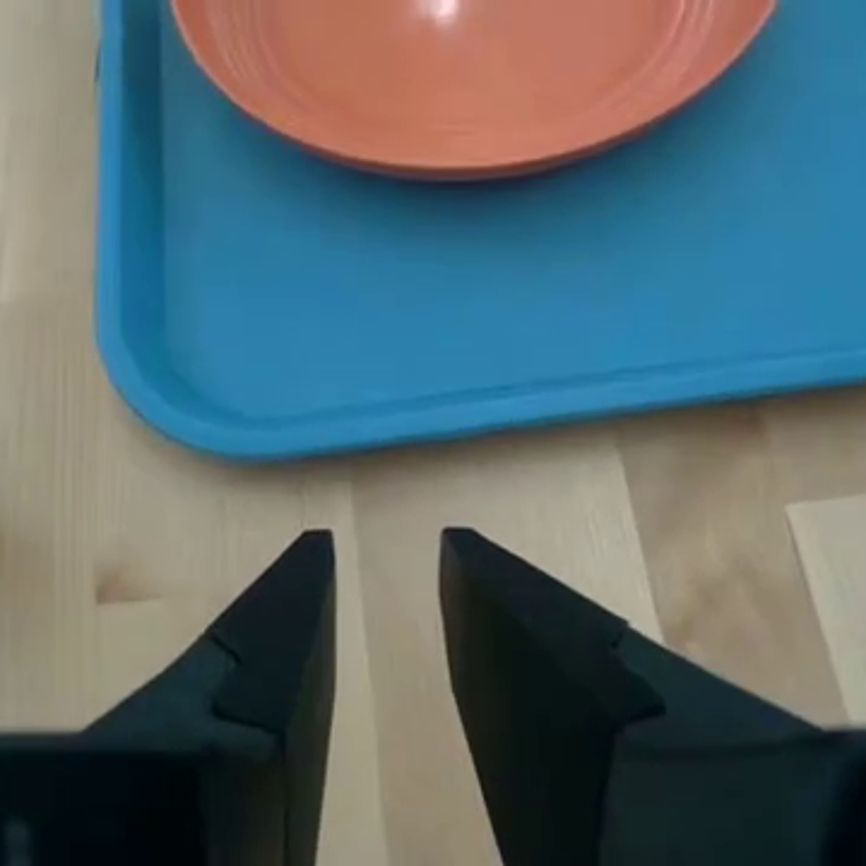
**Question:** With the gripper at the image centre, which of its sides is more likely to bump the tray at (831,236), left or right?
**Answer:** Right

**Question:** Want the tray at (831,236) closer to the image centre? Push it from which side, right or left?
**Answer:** Right

